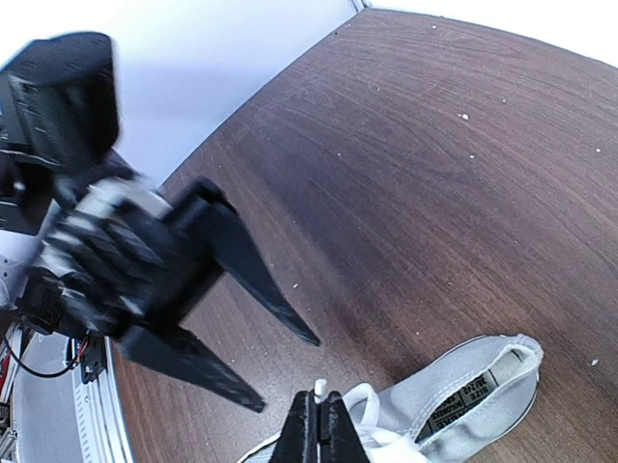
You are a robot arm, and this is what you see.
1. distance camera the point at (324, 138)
Maybe 0.381 m.
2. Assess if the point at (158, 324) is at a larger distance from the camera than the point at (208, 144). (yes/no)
No.
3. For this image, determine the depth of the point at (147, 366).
Approximately 0.130 m.
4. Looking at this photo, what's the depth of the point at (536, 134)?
The depth is 0.246 m.
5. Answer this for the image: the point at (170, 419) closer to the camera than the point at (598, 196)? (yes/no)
No.
